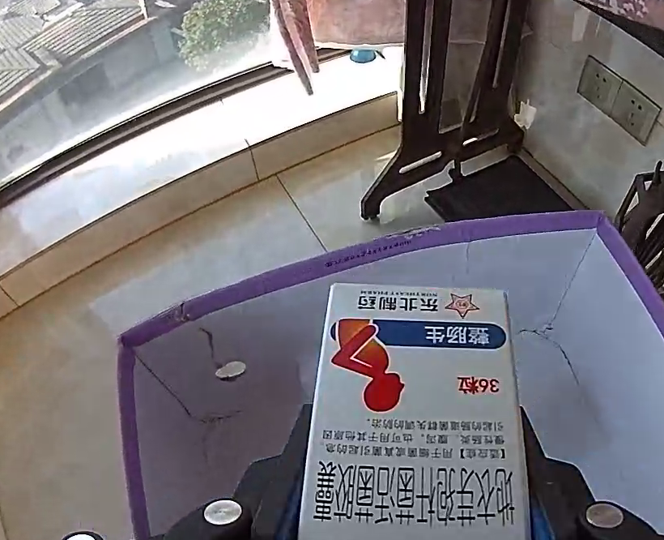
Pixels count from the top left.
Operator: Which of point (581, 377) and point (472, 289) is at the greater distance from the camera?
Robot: point (581, 377)
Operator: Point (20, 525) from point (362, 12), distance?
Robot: 1.063 meters
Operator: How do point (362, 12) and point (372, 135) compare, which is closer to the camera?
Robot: point (362, 12)
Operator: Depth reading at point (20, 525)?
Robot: 0.667 meters
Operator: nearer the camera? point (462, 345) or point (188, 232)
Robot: point (462, 345)
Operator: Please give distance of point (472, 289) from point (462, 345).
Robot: 0.015 meters
